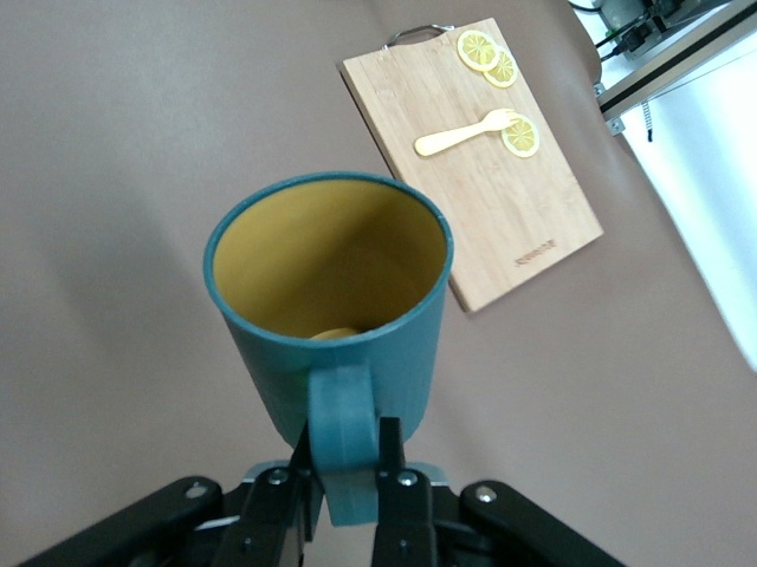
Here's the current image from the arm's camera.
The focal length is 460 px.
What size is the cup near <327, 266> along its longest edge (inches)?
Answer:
4.3 in.
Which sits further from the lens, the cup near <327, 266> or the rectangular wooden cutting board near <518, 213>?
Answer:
Farther: the rectangular wooden cutting board
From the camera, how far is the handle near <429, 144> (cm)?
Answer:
Around 54.1 cm.
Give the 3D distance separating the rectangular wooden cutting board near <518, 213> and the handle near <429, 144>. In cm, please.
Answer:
The distance is about 14.2 cm.
